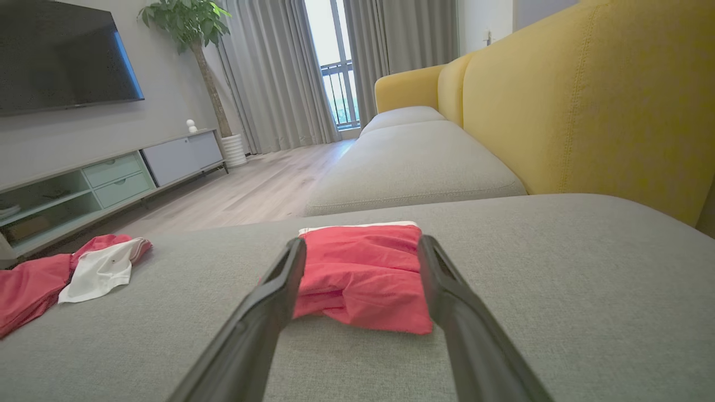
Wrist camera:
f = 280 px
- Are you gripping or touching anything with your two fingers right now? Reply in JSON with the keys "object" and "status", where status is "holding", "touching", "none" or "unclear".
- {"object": "folded red cloth", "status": "unclear"}
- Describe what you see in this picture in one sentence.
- Two gripper fingers are on either side of a folded red cloth on a grey and yellow sofa, with another red and white cloth item to the left and a living room with a TV, a low cabinet, a potted plant and grey curtains behind.
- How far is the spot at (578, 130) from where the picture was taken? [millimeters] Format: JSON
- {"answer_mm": 504}
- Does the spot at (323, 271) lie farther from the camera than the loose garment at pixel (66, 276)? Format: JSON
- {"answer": false}
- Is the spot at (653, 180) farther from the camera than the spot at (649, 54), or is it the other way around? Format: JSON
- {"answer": "spot at (653, 180)"}
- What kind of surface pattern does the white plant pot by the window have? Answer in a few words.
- Ribbed, with horizontal ridges
